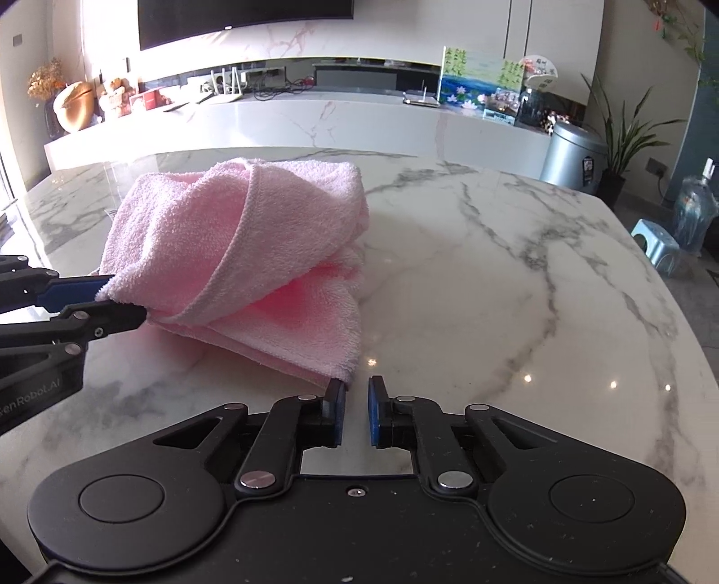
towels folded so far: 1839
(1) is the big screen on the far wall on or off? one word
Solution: off
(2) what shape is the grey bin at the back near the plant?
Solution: it's a cylinder.
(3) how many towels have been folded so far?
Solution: 1839 towels have been folded so far.
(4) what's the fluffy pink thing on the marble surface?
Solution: it's a pink towel.
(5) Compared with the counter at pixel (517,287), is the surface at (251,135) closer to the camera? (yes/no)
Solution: no
